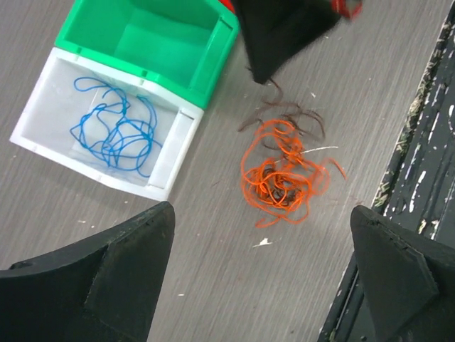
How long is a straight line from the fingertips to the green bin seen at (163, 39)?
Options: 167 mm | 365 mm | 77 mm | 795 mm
365 mm
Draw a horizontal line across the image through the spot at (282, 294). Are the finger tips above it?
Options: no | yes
yes
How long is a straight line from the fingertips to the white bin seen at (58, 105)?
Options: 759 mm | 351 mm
351 mm
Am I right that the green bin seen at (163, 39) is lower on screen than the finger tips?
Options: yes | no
no
